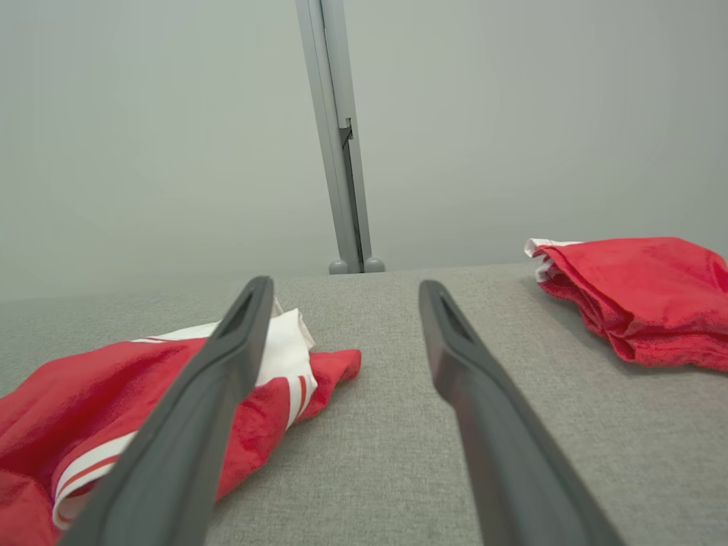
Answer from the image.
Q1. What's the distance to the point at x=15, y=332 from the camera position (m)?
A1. 0.392 m, roughly.

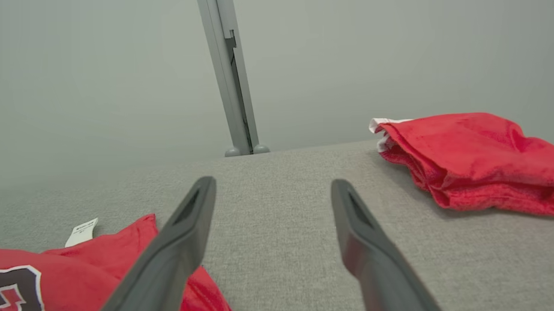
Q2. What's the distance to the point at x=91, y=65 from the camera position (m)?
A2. 0.628 m, roughly.

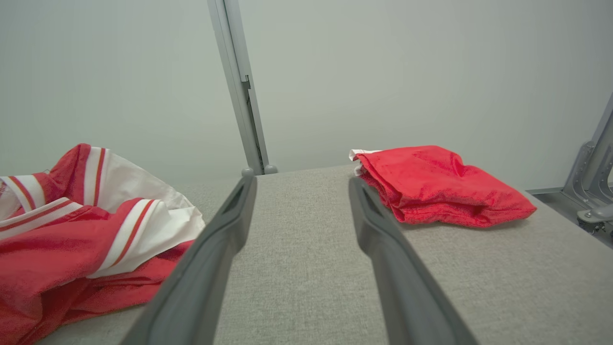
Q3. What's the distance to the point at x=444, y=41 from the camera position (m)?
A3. 0.550 m, roughly.

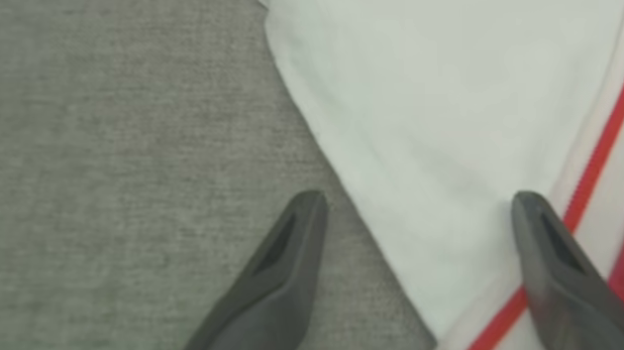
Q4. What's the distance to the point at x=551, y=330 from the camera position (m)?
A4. 0.075 m, roughly.

